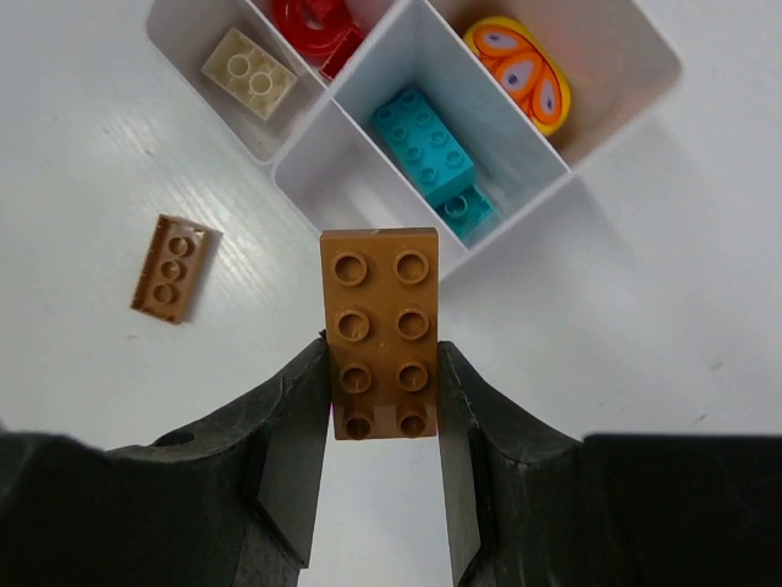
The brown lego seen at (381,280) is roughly 31 millimetres across.
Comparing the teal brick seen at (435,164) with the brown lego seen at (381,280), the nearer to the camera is the brown lego.
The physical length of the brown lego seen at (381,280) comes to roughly 61 millimetres.
